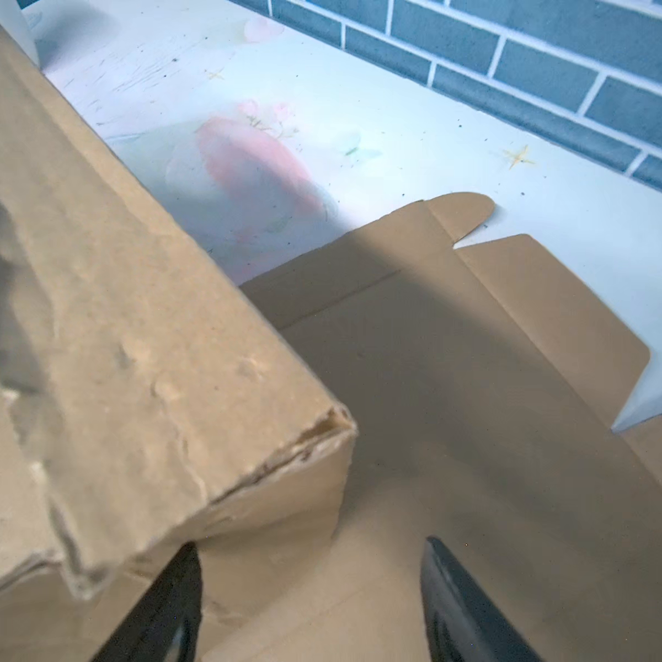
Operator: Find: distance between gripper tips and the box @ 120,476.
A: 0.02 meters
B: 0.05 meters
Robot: B
